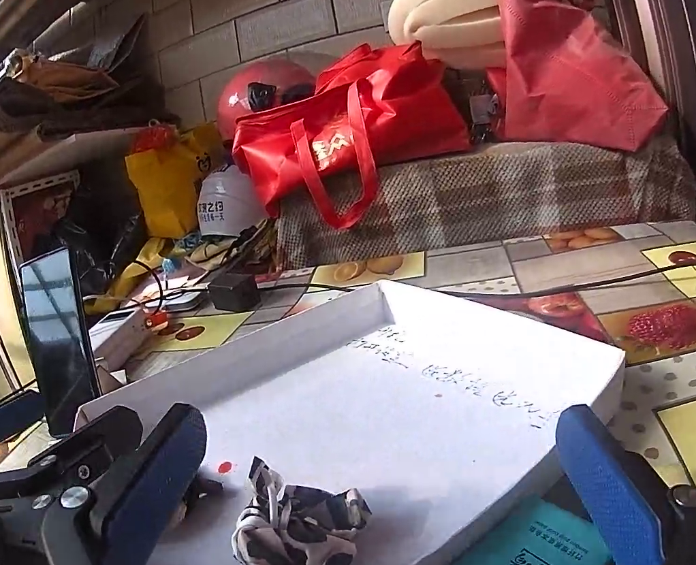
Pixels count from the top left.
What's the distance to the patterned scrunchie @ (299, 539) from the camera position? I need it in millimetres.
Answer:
Close to 151 millimetres.
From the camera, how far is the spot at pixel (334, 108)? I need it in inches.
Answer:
Close to 26.4 inches.
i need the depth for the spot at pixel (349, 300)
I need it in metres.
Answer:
Depth: 0.390 metres.
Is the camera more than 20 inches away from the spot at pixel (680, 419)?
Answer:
No
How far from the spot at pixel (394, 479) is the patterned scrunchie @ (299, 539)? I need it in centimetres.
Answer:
The distance is about 7.7 centimetres.
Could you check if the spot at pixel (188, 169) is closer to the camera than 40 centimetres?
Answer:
No
